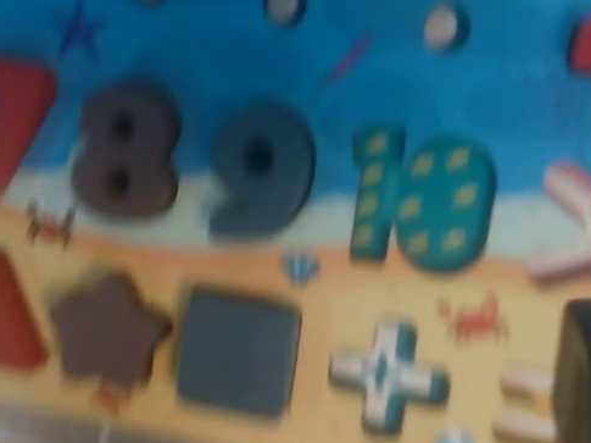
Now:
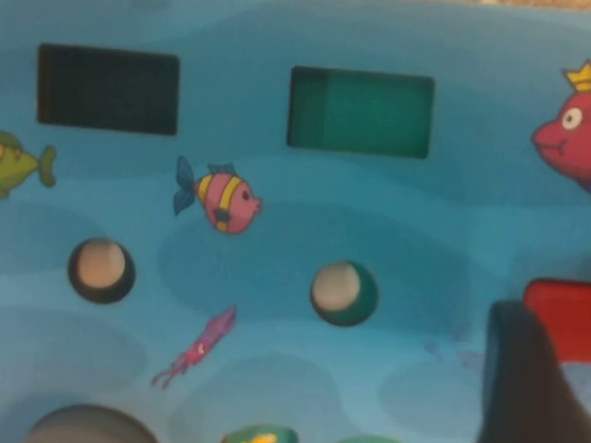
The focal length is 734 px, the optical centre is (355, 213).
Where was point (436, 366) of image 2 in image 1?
[507, 83]
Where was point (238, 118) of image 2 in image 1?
out of view
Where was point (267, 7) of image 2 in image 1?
out of view
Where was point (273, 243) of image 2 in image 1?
out of view
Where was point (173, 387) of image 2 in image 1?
[325, 89]
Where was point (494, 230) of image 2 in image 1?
out of view
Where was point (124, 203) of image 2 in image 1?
out of view
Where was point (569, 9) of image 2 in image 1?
out of view
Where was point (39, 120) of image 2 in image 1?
out of view
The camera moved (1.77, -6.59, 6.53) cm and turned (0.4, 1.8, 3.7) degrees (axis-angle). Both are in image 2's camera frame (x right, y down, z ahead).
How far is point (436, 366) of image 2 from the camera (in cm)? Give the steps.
Match in image 1: (507, 83)
Lens distortion: small
With the camera's turn undone = (507, 83) rotated by (-0.4, -1.8, -3.7) degrees = (474, 80)
Disparity in y = 80 - 366 = -286 px
Pixels from centre = 80 - 213 = -133 px
Depth = (focal length * move down - pixels from centre * move ahead) / disparity = (734 * (-6.59) - (-133) * 6.53) / (-286) = (-4837.06 - (-868.49)) / (-286) = -3968.57 / (-286) = 13.9 cm
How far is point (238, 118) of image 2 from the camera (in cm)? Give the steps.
Match in image 1: out of view, so can't triangulate
Depth ≈ 13.4 cm
